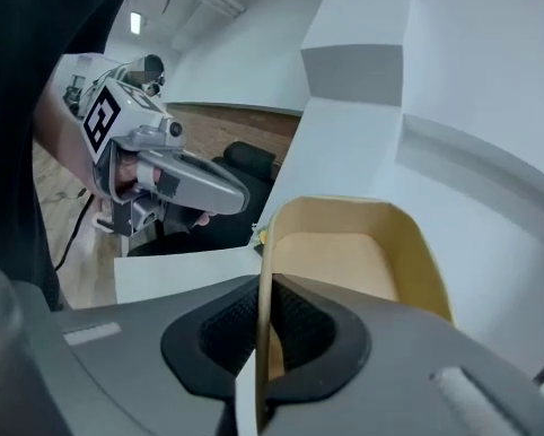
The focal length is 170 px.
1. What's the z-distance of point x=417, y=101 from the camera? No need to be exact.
Point x=417, y=101 sits about 39 centimetres away.
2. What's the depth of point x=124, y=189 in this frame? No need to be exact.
Estimated at 15 centimetres.
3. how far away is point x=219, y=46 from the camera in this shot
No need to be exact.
Point x=219, y=46 sits about 146 centimetres away.
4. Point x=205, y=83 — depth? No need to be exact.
Estimated at 161 centimetres.
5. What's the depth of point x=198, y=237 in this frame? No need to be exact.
The depth is 107 centimetres.
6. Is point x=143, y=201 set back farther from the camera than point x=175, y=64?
no
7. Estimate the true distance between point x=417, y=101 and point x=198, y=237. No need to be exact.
It's about 130 centimetres.
